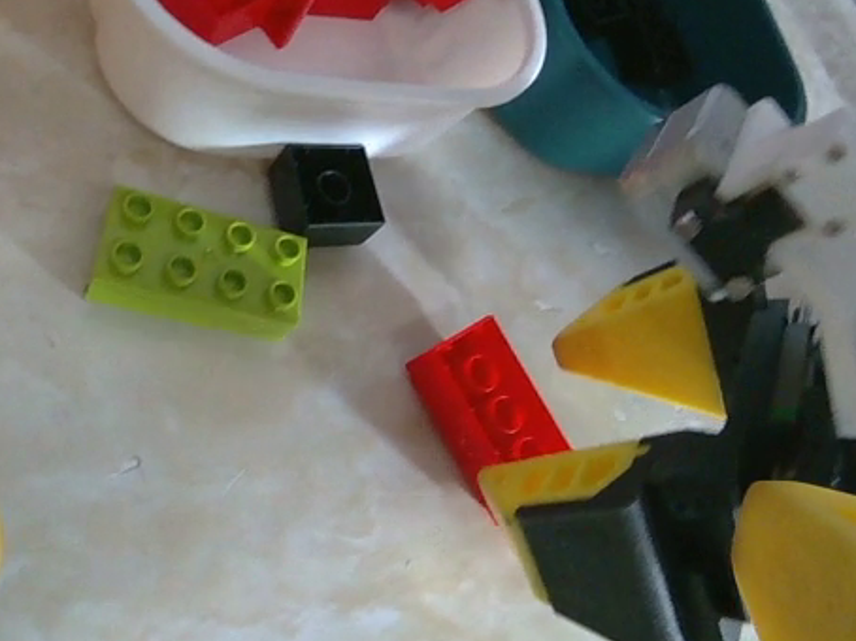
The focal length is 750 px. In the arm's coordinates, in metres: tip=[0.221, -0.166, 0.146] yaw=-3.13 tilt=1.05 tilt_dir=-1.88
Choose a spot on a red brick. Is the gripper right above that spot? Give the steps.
Red brick: at (472, 394)
Where the gripper would land: (122, 589)
Error right in the image ≈ 0.103 m
Error up in the image ≈ 0.064 m
Image right, in the arm's axes = (cos(yaw), sin(yaw)) = (cos(-3.13), sin(-3.13)) = (-1.000, -0.012)
Image up, in the arm's axes = (-sin(yaw), cos(yaw)) = (0.012, -1.000)
Move = error right × image right + error up × image up = 0.103 × (-1.000, -0.012) + 0.064 × (0.012, -1.000) = (-0.102, -0.065) m
Target = tip + move = (0.221, -0.166) + (-0.102, -0.065) = (0.119, -0.231) m
Distance to move = √((-0.102)² + (-0.065)²) = 0.121 m
Lined up (within 0.02 m)? 0.121 ≥ 0.02, so no
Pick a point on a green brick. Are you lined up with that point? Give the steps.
Green brick: at (200, 261)
Where the gripper would land: (122, 589)
Error right in the image ≈ 0.005 m
Error up in the image ≈ 0.091 m
Image right, in the arm's axes = (cos(yaw), sin(yaw)) = (cos(-3.13), sin(-3.13)) = (-1.000, -0.012)
Image up, in the arm's axes = (-sin(yaw), cos(yaw)) = (0.012, -1.000)
Move = error right × image right + error up × image up = 0.005 × (-1.000, -0.012) + 0.091 × (0.012, -1.000) = (-0.004, -0.091) m
Target = tip + move = (0.221, -0.166) + (-0.004, -0.091) = (0.217, -0.257) m
Distance to move = √((-0.004)² + (-0.091)²) = 0.091 m
Lined up (within 0.02 m)? 0.091 ≥ 0.02, so no
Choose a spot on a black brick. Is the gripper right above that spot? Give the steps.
Black brick: at (327, 191)
Where the gripper would land: (122, 589)
Error right in the image ≈ 0.044 m
Error up in the image ≈ 0.126 m
Image right, in the arm's axes = (cos(yaw), sin(yaw)) = (cos(-3.13), sin(-3.13)) = (-1.000, -0.012)
Image up, in the arm's axes = (-sin(yaw), cos(yaw)) = (0.012, -1.000)
Move = error right × image right + error up × image up = 0.044 × (-1.000, -0.012) + 0.126 × (0.012, -1.000) = (-0.042, -0.127) m
Target = tip + move = (0.221, -0.166) + (-0.042, -0.127) = (0.179, -0.293) m
Distance to move = √((-0.042)² + (-0.127)²) = 0.134 m
Lined up (within 0.02 m)? 0.134 ≥ 0.02, so no
